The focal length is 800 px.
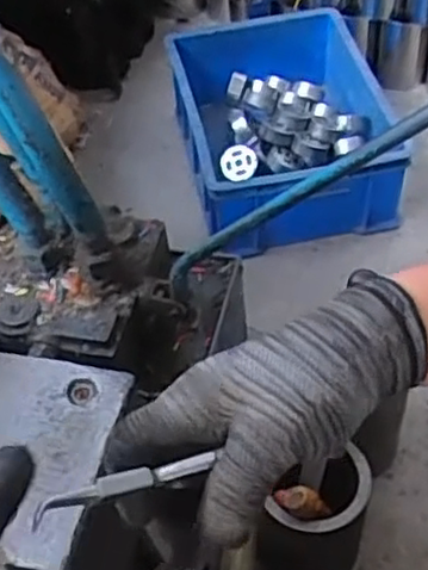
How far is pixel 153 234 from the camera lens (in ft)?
2.412

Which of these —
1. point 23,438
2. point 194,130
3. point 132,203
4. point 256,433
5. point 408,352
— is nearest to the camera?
point 256,433

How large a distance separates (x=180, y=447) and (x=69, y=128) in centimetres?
111.5

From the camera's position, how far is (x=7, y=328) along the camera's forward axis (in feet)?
2.177

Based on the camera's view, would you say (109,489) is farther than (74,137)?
No

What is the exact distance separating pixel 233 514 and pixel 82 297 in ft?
1.181

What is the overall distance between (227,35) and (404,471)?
795mm

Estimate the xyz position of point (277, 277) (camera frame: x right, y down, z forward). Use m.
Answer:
(0.090, -0.010, 1.141)

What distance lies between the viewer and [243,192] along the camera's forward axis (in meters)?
1.090

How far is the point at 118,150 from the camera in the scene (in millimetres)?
1381

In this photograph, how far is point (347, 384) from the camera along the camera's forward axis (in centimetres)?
36.0

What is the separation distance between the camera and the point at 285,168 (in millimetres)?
1158

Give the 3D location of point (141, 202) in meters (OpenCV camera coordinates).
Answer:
(-0.123, -0.138, 1.360)

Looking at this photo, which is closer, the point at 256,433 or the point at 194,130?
the point at 256,433

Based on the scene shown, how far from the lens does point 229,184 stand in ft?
3.632

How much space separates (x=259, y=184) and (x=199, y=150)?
139 mm

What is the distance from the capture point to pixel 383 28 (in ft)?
4.608

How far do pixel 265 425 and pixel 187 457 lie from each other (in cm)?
4.9

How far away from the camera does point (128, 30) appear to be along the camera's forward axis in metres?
1.598

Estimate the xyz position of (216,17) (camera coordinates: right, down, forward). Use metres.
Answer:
(0.005, -0.556, 1.700)

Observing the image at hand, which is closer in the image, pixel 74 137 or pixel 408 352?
pixel 408 352

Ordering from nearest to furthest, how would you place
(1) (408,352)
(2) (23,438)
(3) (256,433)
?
1. (3) (256,433)
2. (1) (408,352)
3. (2) (23,438)

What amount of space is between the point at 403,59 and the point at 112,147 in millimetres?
544
